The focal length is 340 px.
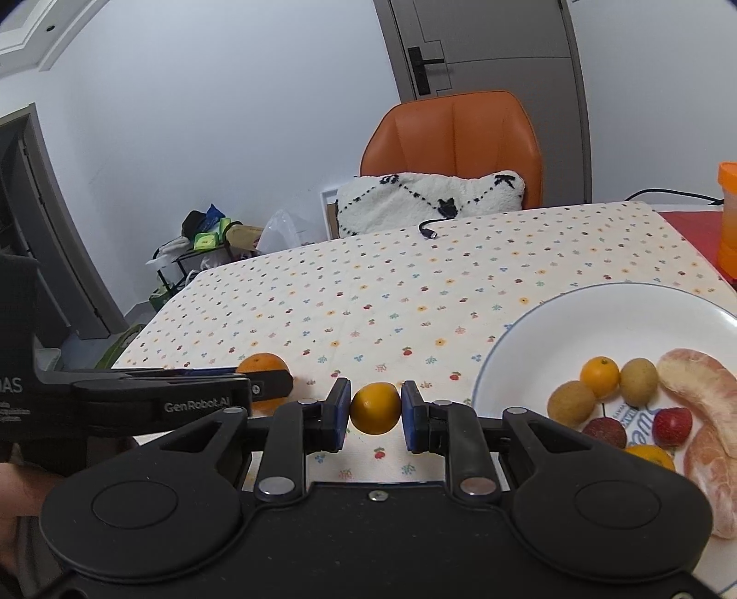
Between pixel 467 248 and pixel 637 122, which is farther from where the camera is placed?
pixel 637 122

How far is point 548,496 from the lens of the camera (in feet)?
0.16

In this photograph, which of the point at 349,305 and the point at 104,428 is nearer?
the point at 104,428

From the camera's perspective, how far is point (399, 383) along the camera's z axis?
9.18 inches

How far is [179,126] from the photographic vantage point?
58.47 inches

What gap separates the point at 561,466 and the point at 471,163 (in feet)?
2.77

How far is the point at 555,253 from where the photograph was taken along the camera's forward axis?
313 millimetres

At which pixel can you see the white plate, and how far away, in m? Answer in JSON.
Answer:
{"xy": [530, 340], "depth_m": 0.191}

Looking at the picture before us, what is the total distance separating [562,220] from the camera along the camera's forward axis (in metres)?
0.38

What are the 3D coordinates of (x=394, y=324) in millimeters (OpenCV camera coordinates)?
(14, 17, 290)

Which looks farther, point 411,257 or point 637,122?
point 637,122

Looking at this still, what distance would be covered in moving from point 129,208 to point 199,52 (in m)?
1.15

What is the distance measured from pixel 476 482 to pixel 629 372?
155 mm

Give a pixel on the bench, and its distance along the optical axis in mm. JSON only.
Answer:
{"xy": [369, 295], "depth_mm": 339}

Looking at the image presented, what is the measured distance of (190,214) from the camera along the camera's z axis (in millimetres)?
1709

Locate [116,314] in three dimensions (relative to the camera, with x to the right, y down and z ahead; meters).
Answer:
(-2.076, 0.080, 2.147)

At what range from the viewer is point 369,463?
0.18 m

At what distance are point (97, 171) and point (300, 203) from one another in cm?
158.8

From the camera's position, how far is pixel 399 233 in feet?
1.48
